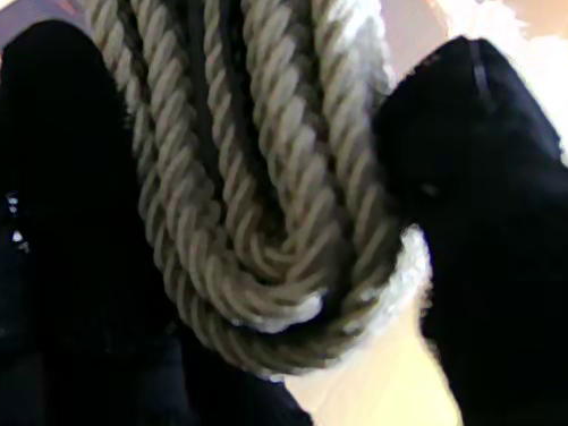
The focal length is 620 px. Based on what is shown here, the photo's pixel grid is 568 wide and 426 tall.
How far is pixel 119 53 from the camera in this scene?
9.2cm

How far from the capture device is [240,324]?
3.59 inches

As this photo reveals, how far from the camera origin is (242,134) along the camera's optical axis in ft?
0.30

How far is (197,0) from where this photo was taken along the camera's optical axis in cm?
9.3

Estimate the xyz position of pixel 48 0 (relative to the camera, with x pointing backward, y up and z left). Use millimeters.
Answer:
(-417, 155, 168)

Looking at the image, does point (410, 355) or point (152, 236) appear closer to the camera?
point (152, 236)

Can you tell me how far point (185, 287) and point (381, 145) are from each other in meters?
0.03

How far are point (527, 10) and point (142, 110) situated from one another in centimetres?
68.6

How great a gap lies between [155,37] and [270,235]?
34mm

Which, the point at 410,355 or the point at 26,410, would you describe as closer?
the point at 26,410

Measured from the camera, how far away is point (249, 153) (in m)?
0.09

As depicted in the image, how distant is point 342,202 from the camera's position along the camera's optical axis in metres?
0.09

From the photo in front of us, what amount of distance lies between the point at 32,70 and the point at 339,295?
0.06 metres

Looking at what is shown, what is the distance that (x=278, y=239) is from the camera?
0.09m

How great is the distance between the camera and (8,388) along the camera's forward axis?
7.9cm

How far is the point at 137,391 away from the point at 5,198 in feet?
0.11

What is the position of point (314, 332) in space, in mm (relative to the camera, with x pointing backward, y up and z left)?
(-92, -17, -4)

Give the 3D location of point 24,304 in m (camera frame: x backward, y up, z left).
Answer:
(-0.084, -0.013, 0.037)

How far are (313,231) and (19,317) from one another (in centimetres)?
4.3

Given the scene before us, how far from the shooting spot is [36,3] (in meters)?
0.41
